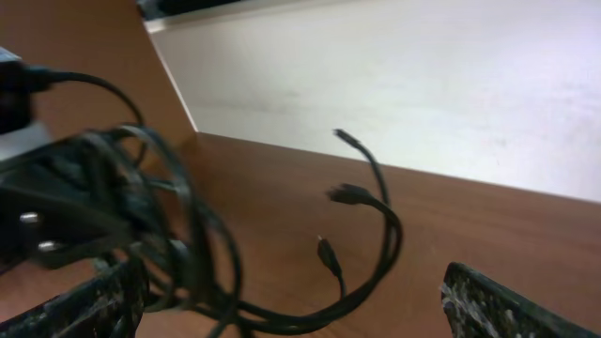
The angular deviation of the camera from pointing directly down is 55°.
